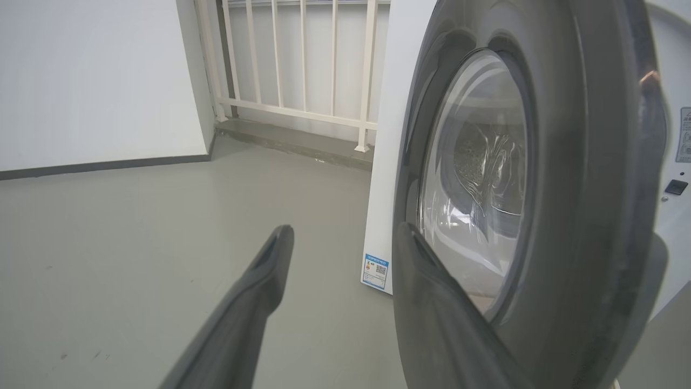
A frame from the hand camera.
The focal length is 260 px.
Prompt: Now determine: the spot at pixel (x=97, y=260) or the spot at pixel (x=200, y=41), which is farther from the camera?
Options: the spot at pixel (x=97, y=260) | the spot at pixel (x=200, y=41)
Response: the spot at pixel (x=200, y=41)

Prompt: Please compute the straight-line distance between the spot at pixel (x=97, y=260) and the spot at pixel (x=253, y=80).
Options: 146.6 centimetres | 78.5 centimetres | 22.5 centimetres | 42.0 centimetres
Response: 146.6 centimetres

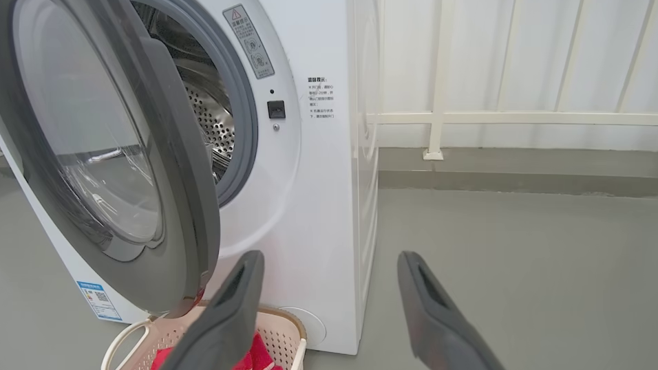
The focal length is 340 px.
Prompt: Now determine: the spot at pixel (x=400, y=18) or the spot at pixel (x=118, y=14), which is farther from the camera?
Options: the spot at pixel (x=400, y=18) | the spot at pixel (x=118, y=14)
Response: the spot at pixel (x=400, y=18)

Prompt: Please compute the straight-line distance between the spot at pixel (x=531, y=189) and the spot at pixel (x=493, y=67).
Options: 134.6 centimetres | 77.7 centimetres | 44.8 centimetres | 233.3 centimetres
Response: 44.8 centimetres

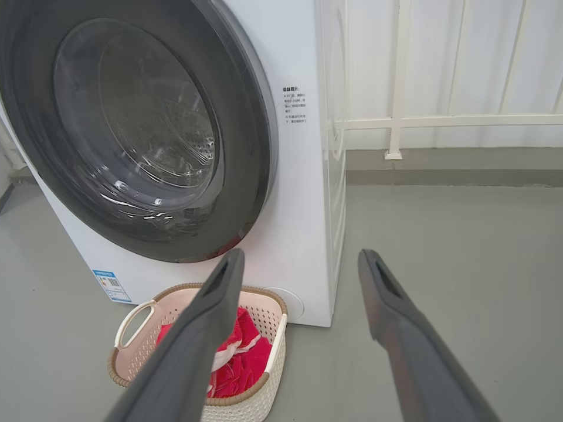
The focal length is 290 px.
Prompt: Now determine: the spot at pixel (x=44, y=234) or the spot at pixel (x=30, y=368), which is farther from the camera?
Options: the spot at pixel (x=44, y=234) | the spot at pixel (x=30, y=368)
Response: the spot at pixel (x=44, y=234)

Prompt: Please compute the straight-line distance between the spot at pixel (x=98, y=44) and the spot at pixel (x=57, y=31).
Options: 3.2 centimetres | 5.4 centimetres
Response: 5.4 centimetres

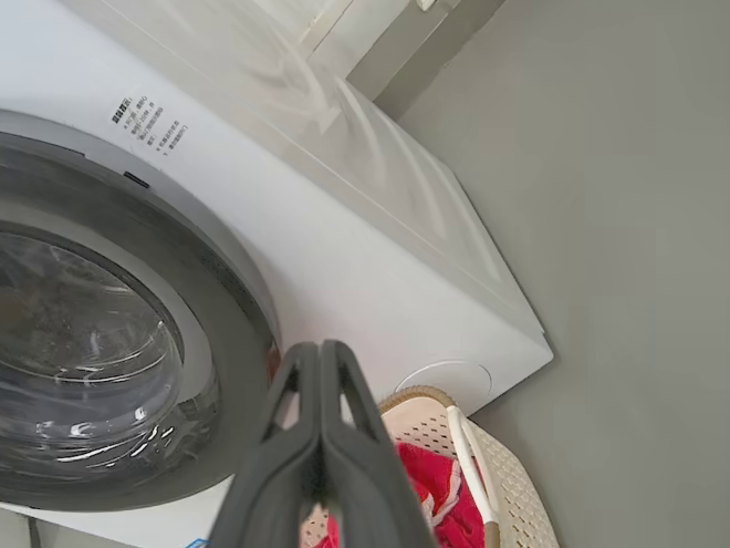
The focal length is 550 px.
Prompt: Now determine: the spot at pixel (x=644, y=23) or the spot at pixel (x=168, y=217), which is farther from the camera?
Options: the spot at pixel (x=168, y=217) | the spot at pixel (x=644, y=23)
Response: the spot at pixel (x=644, y=23)

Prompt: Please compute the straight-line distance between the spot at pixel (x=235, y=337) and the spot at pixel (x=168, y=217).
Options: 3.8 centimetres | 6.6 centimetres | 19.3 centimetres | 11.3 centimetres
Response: 11.3 centimetres

